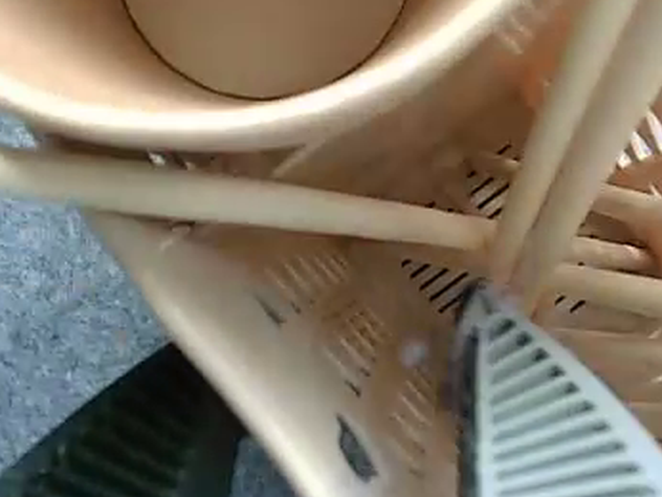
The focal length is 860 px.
**Question:** If I'm looking through this camera, how far away is pixel 48,463?
**Answer:** 9.4cm.

**Question:** Any idea how far pixel 150,473 is from pixel 39,343?
**Answer:** 14.4cm.

**Question:** is pixel 150,473 nearer to camera compared to pixel 39,343
**Answer:** Yes.

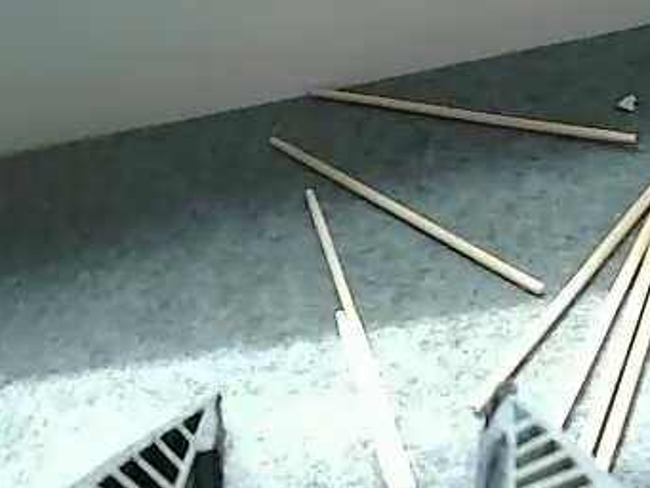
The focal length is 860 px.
**Question:** If I'm looking through this camera, how far away is pixel 344,201?
**Answer:** 44.3cm.

**Question:** Any idea how far pixel 37,471 is from pixel 65,281?
**Answer:** 11.0cm.

**Question:** is pixel 252,39 nearer to camera compared to pixel 563,145
**Answer:** No.

